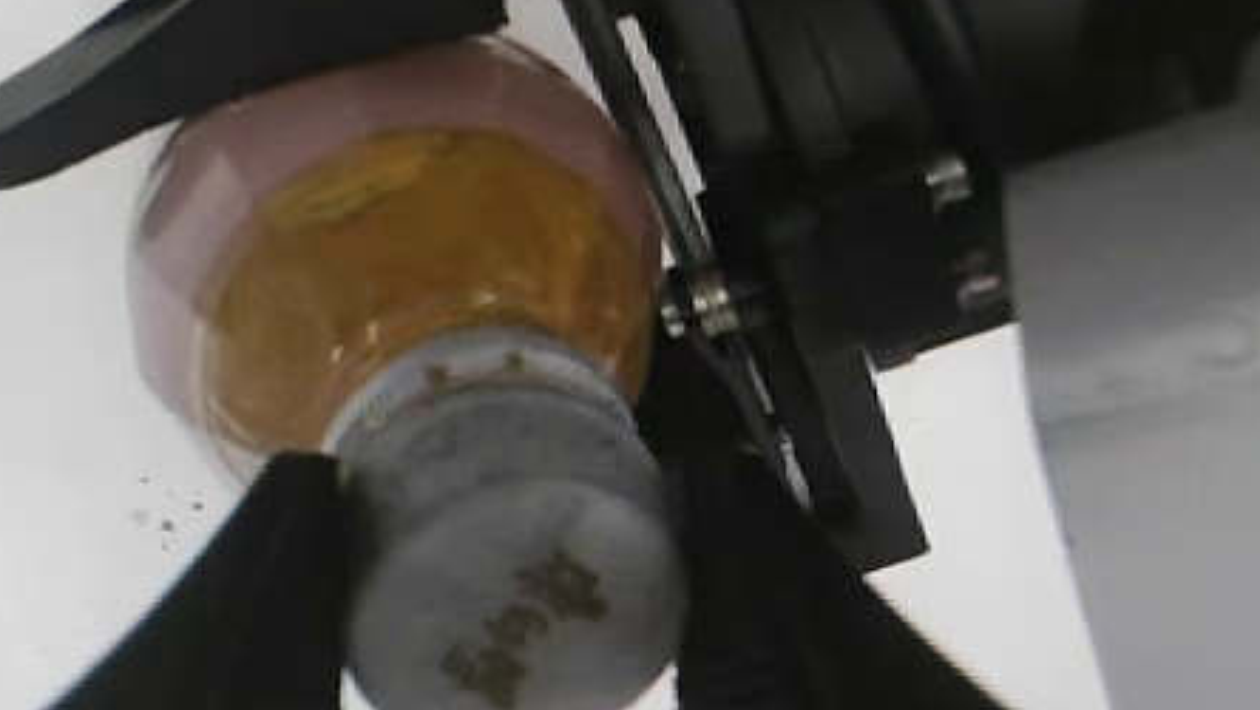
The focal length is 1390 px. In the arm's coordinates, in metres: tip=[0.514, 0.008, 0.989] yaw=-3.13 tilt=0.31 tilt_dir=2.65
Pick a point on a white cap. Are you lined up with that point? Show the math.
White cap: at (520, 597)
Where the gripper would land: (518, 567)
Error right in the picture ≈ -0.003 m
Error up in the picture ≈ 0.005 m, ignoring height (the point only appears below the landing spot because of the viewpoint)
Picture right, in the arm's axes = (cos(yaw), sin(yaw)) = (cos(-3.13), sin(-3.13)) = (-1.000, -0.012)
Picture up, in the arm's axes = (-sin(yaw), cos(yaw)) = (0.012, -1.000)
Move = error right × picture right + error up × picture up = -0.003 × (-1.000, -0.012) + 0.005 × (0.012, -1.000) = (0.003, -0.005) m
Target = tip + move = (0.514, 0.008) + (0.003, -0.005) = (0.517, 0.003) m
Distance to move = √(0.003² + (-0.005)²) = 0.006 m
Lined up (within 0.02 m)? 0.006 < 0.02, so yes
